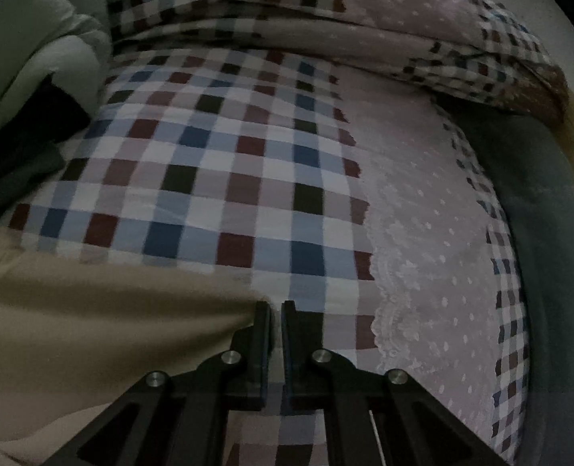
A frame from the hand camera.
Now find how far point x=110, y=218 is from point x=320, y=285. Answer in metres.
0.160 m
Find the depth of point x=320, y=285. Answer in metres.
0.170 m
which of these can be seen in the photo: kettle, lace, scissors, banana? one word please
lace
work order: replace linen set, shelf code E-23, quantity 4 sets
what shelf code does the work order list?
the shelf code listed is E-23.
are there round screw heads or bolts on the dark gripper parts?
yes, a few round fasteners show on the dark gripper parts.
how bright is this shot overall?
pretty dim and shadowy
